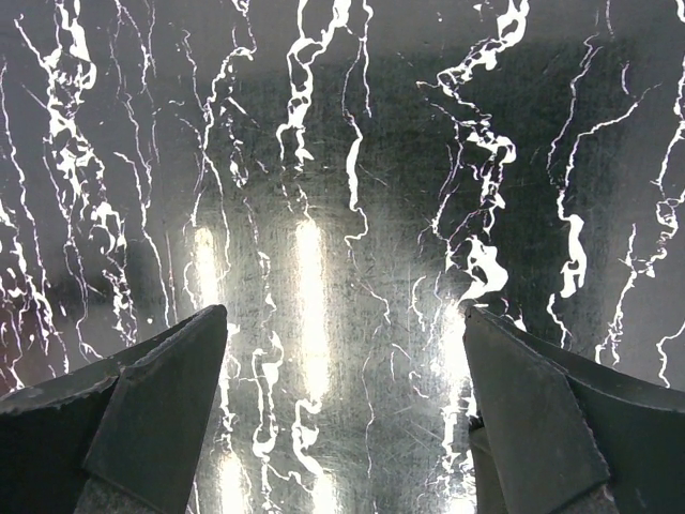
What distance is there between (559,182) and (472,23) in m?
0.109

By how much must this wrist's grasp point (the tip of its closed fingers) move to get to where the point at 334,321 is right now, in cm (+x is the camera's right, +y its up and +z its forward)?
(-0.8, -2.6, 16.8)

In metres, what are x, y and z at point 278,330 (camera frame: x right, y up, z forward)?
(-0.054, -0.055, 0.333)

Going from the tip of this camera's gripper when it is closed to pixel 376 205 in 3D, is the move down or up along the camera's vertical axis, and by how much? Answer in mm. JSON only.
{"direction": "up", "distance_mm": 58}

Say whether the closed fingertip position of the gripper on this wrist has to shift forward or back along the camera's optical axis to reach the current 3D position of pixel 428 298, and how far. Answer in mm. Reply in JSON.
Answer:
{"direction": "forward", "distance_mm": 143}

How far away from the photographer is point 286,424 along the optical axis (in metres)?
0.351

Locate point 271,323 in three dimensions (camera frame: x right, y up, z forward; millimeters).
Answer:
(-60, -50, 334)

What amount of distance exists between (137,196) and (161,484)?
29.9 cm

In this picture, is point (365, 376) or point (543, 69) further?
point (365, 376)

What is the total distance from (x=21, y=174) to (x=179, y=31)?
20.8cm

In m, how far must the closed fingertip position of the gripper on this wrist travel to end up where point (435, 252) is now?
0.150

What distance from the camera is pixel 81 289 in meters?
0.386

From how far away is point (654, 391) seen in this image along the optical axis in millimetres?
76

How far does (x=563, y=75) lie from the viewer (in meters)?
0.240

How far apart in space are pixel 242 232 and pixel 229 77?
11.3 centimetres

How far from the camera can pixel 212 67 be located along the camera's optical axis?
30.3 cm

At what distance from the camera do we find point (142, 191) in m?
0.343

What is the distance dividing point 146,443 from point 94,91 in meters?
0.343

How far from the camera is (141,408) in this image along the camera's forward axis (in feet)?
0.293

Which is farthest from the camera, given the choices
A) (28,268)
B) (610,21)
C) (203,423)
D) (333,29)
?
(28,268)

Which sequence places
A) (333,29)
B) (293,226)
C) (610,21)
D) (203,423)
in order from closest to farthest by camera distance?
(203,423) < (610,21) < (333,29) < (293,226)

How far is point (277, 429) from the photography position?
13.95 inches

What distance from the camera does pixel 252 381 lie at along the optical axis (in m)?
0.351

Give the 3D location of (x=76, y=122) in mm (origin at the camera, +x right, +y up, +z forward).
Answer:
(-227, 117, 348)

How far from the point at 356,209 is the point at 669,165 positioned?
18.6 cm

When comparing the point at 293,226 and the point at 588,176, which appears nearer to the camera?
the point at 588,176
